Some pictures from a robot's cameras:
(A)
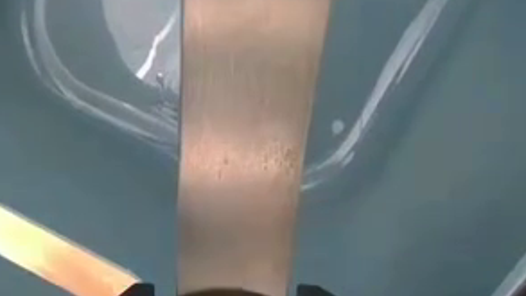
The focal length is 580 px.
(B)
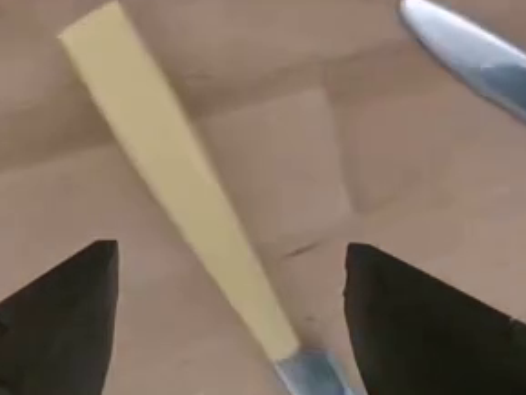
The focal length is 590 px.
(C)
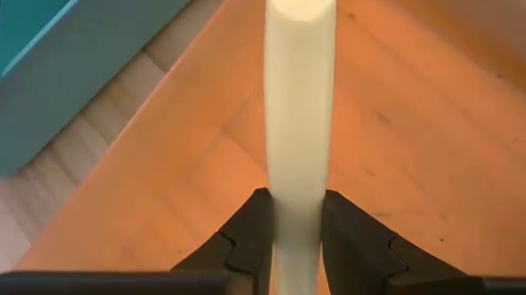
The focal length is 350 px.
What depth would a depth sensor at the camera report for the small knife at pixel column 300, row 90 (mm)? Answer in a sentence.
The small knife at pixel column 300, row 90 sits 92 mm from the camera.

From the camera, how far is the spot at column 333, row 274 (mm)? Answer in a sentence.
The distance from the camera to the spot at column 333, row 274 is 89 mm.

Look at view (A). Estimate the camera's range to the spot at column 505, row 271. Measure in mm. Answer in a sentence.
The range from the camera to the spot at column 505, row 271 is 112 mm.

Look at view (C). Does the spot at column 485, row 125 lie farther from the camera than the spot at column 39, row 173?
No

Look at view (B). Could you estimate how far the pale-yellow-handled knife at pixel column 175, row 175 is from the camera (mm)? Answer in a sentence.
In camera coordinates, the pale-yellow-handled knife at pixel column 175, row 175 has a depth of 156 mm.

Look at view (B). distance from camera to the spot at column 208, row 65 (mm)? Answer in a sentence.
In camera coordinates, the spot at column 208, row 65 has a depth of 161 mm.

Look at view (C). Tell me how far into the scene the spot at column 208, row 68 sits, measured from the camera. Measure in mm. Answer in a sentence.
The camera is separated from the spot at column 208, row 68 by 163 mm.

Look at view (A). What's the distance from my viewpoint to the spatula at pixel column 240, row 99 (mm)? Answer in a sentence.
Along the camera's viewing axis, the spatula at pixel column 240, row 99 is 80 mm out.

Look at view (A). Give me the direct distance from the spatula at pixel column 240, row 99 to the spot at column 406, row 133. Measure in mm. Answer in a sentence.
The segment joining the spatula at pixel column 240, row 99 and the spot at column 406, row 133 has a length of 124 mm.

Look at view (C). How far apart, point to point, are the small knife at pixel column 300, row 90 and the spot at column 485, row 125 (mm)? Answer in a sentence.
The small knife at pixel column 300, row 90 and the spot at column 485, row 125 sit about 128 mm from each other.

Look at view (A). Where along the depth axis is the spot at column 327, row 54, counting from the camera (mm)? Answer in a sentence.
Looking through the camera, the spot at column 327, row 54 is about 216 mm away.

